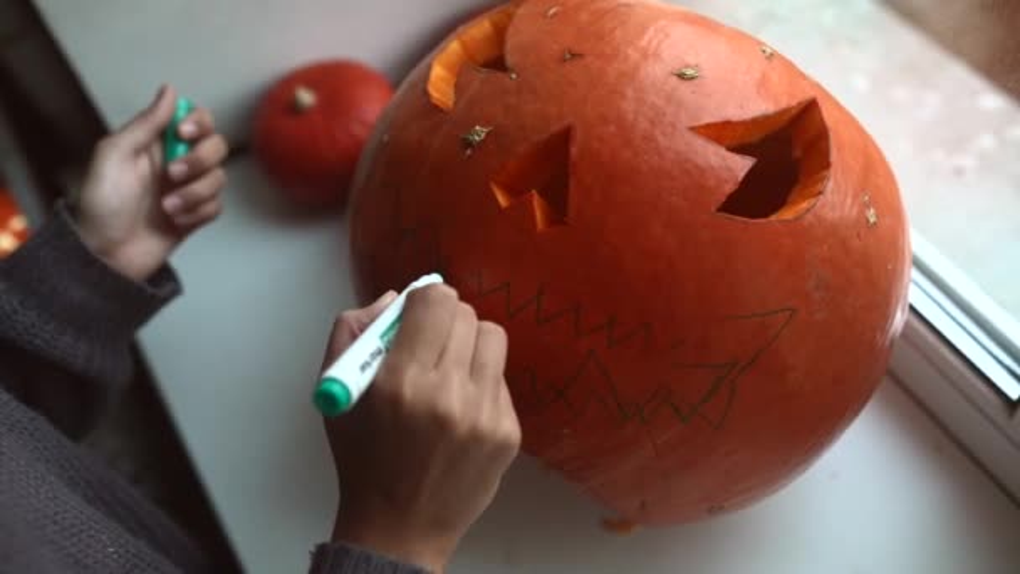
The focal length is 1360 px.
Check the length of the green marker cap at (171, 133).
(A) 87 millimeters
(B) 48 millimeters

B

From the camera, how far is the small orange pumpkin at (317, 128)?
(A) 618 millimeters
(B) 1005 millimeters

B

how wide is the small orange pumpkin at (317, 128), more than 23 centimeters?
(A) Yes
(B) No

B

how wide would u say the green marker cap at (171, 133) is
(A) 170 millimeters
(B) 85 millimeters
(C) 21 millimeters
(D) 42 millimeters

C

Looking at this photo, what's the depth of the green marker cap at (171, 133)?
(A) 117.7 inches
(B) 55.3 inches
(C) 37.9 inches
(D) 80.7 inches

C

